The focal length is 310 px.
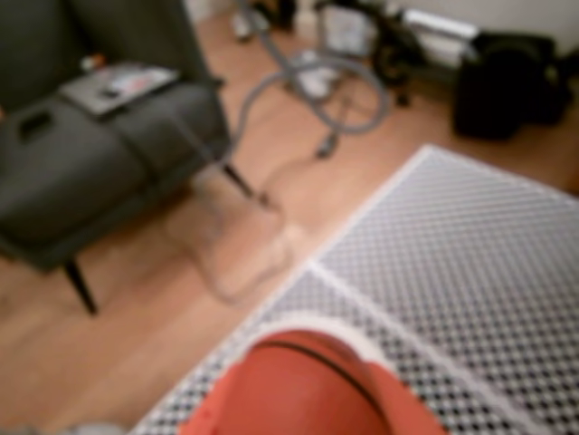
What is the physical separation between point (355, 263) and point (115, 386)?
75.1 cm

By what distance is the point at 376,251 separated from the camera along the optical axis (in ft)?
0.963

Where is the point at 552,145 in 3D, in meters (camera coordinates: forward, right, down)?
(0.938, 0.795, -0.230)

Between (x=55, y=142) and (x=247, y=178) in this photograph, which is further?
(x=247, y=178)

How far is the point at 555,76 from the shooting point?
3.117ft

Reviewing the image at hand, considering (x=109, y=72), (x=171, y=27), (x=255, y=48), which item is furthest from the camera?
(x=255, y=48)

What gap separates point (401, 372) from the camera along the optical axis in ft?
0.752

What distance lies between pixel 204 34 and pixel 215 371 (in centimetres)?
200.4

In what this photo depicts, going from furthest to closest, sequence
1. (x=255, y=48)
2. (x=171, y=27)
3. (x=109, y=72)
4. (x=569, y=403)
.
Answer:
(x=255, y=48) → (x=109, y=72) → (x=171, y=27) → (x=569, y=403)

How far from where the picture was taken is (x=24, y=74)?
91.4 cm

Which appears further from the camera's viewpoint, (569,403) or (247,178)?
(247,178)

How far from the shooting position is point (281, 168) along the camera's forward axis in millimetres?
1075

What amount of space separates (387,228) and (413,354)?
0.117 metres

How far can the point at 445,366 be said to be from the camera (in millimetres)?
227

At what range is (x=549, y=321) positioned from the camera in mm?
234

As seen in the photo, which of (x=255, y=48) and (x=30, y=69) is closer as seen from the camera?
(x=30, y=69)

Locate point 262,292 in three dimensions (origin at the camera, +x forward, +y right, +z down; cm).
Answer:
(83.1, -6.6, 18.6)

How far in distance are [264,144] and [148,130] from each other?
500mm

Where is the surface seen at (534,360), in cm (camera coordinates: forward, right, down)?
(22.0, 17.4, 9.8)

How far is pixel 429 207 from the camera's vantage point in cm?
31.5

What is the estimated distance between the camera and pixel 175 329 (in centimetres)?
81.2

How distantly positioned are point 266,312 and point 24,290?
3.455 feet

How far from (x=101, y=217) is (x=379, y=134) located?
0.885 m
